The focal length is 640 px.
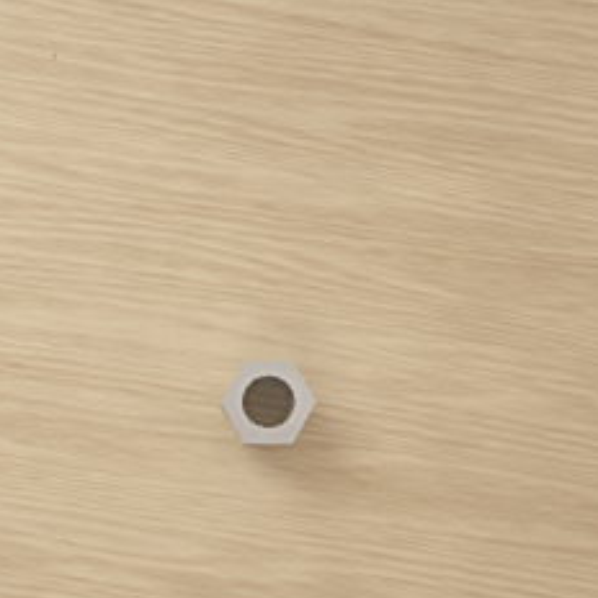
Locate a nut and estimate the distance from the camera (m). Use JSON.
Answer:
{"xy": [269, 377], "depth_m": 0.204}

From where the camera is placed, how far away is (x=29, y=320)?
0.21 meters

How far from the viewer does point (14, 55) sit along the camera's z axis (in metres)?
0.24

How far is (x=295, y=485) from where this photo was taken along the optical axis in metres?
0.20

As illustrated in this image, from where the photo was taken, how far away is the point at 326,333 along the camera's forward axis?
0.22m

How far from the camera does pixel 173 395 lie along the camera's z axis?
8.21 inches
